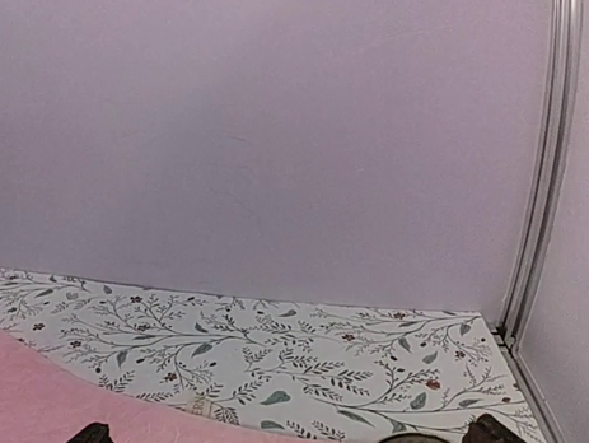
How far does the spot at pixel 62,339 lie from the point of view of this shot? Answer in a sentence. In this image, the depth of the spot at pixel 62,339 is roughly 18.6 in.
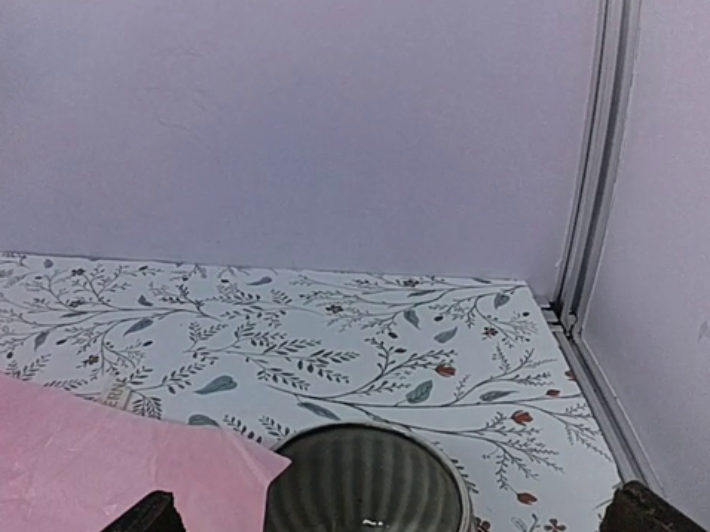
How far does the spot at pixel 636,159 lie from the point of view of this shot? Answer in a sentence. In this image, the depth of the spot at pixel 636,159 is roughly 15.7 in.
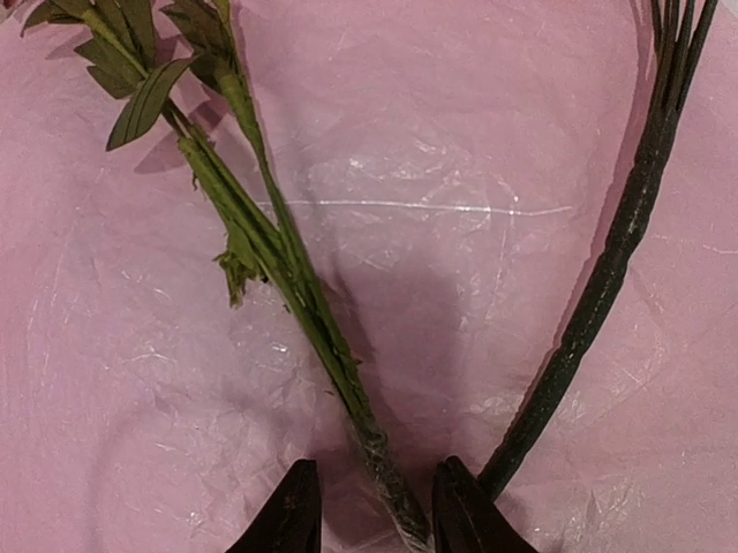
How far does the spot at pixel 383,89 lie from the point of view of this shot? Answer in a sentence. In this image, the depth of the spot at pixel 383,89 is roughly 3.8 in.
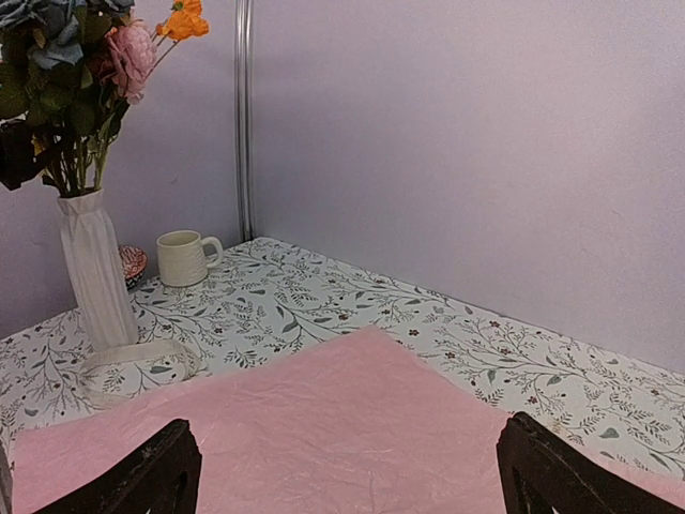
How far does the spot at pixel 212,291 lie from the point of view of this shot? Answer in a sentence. In this image, the depth of the spot at pixel 212,291 is roughly 25.7 in.
